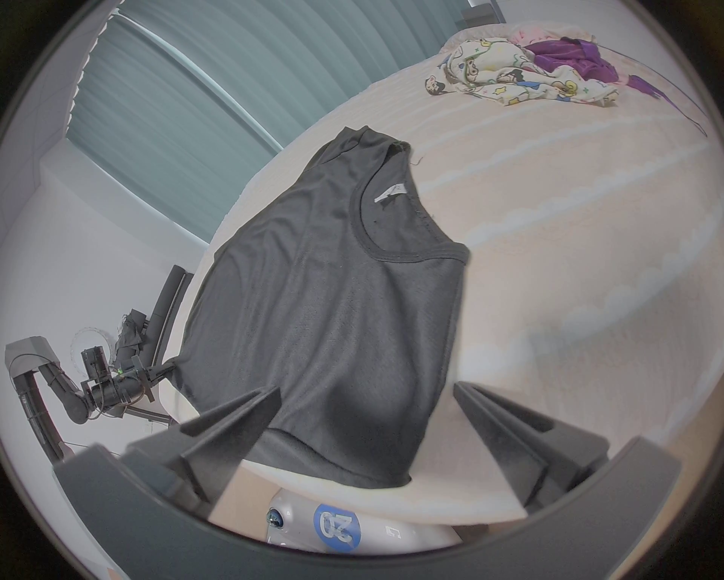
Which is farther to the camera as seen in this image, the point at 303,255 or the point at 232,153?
the point at 232,153

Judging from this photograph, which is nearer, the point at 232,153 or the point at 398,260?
the point at 398,260

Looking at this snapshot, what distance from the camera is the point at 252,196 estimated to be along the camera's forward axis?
2.252 ft

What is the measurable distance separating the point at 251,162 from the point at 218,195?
55.6 cm

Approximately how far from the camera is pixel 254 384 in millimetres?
162

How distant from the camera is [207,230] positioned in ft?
6.192

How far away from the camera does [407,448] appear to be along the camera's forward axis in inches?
3.10

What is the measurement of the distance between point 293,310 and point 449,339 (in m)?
0.136

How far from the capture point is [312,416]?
0.358 ft

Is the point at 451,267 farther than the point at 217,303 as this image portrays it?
No

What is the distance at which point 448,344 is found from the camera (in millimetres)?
94

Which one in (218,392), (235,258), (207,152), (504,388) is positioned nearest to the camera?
(504,388)

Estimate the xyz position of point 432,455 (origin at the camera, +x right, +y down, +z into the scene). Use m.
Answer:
(0.034, 0.080, 0.074)

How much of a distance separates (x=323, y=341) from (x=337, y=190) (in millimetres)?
197

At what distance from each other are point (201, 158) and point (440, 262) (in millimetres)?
2145

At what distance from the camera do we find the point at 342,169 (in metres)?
0.271

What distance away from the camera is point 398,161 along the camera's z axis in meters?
0.201

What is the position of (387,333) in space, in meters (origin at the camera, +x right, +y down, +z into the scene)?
(0.015, 0.026, 0.114)

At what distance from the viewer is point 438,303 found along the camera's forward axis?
10.6 cm

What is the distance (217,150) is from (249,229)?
1597 mm

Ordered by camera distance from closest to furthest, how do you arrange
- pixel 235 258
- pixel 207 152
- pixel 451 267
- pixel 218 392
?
pixel 451 267 < pixel 218 392 < pixel 235 258 < pixel 207 152

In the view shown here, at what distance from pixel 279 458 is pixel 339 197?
0.267 meters

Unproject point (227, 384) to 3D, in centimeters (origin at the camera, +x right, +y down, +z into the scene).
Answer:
(-15.8, 11.1, 18.9)
